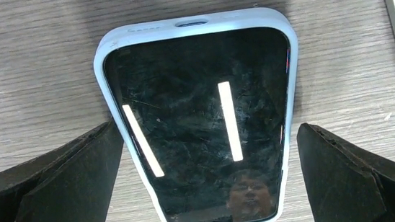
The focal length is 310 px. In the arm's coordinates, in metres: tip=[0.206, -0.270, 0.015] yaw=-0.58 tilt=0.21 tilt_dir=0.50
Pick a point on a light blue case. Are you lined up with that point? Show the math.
Light blue case: pixel (200, 127)
Spot straight below the gripper: (211, 129)
Gap right in the image: about -0.005 m
Gap up in the image: about 0.008 m
Image right, in the arm's axes = (cos(yaw), sin(yaw)) = (cos(-0.58), sin(-0.58)) = (0.836, -0.548)
Image up, in the arm's axes = (-sin(yaw), cos(yaw)) = (0.548, 0.836)
Move = gap right * image right + gap up * image up = -0.005 * (0.836, -0.548) + 0.008 * (0.548, 0.836) = (0.000, 0.009) m
New position = tip + move = (0.206, -0.270) + (0.000, 0.009) = (0.206, -0.261) m
Distance to move = sqrt(0.000^2 + 0.009^2) = 0.009 m
Lined up (within 0.02 m)? 0.009 < 0.02, so yes
